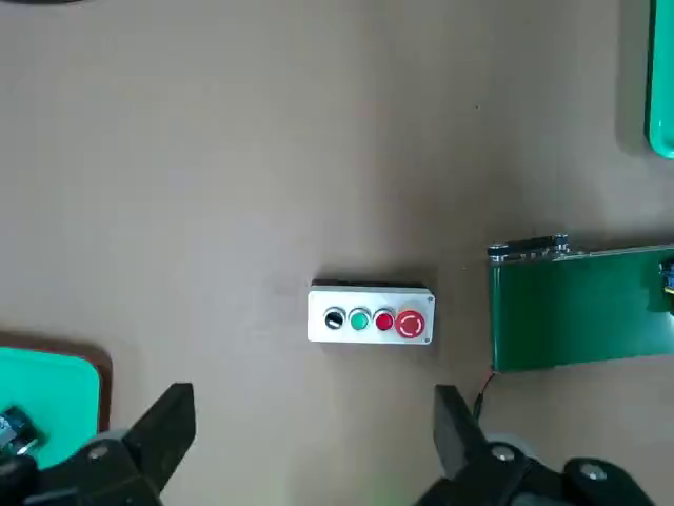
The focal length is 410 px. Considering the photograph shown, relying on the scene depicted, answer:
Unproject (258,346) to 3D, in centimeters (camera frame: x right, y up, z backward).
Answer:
(-12.3, -13.4, -62.5)

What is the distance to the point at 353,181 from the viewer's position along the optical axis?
23.01 inches

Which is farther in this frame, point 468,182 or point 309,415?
point 309,415

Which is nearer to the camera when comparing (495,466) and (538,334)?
(495,466)

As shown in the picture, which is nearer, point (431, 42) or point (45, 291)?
point (431, 42)

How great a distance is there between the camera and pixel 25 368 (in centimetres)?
61.0

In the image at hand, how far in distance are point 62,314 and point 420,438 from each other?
58.8 cm

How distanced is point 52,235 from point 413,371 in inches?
22.67

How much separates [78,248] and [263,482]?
0.467 m

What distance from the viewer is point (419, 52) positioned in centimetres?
55.5

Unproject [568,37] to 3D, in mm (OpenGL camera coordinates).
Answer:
(314, 303, -555)

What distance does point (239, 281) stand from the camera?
60.7 centimetres

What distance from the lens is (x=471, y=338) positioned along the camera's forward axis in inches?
24.76

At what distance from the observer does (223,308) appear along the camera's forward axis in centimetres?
61.4

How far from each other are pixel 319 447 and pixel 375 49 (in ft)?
1.983

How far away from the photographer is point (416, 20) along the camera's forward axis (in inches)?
21.57

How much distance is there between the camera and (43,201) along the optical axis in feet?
1.907
